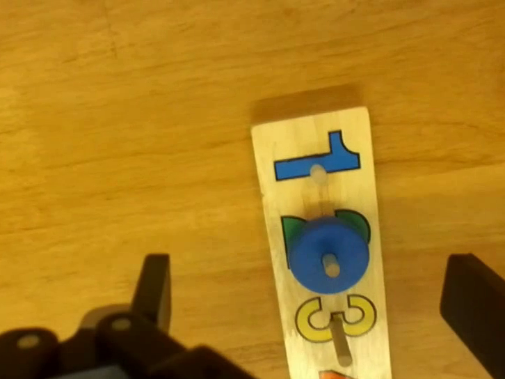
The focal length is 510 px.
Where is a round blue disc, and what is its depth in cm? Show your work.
Position in the image: (330, 237)
Opposite edges: (303, 286), (353, 227)
Span in pixels = √((353 - 303)² + (286 - 227)²) = 77 px
Physical span ≈ 3.8 cm
Depth = focal length · physical span / span in pixels = 510 · 3.8 / 77 = 25.2 cm
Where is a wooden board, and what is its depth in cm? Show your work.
Position in the image: (302, 197)
Opposite edges: (272, 259), (381, 243)
Span in pixels = √((381 - 272)² + (259 - 243)²) = 110 px
Physical span ≈ 5.4 cm
Depth = focal length · physical span / span in pixels = 510 · 5.4 / 110 = 25.0 cm
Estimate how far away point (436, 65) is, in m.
0.230
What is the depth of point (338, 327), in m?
0.266
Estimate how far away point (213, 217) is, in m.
0.261
